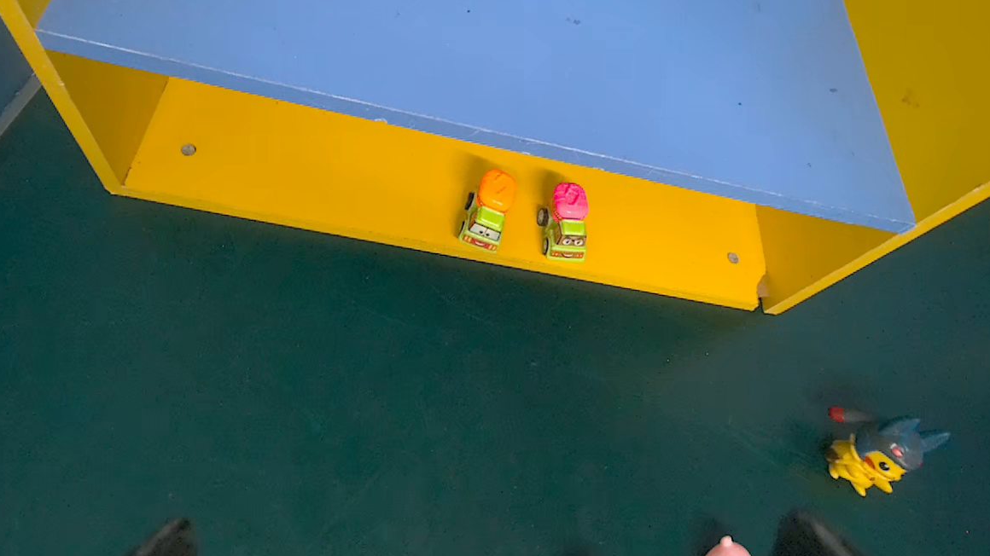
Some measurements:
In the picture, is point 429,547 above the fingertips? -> no
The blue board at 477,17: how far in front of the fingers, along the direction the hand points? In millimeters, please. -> 284
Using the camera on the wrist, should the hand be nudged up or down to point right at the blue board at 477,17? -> up
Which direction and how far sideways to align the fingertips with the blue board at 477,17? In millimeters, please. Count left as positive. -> 5
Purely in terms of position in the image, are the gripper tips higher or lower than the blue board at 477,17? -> lower
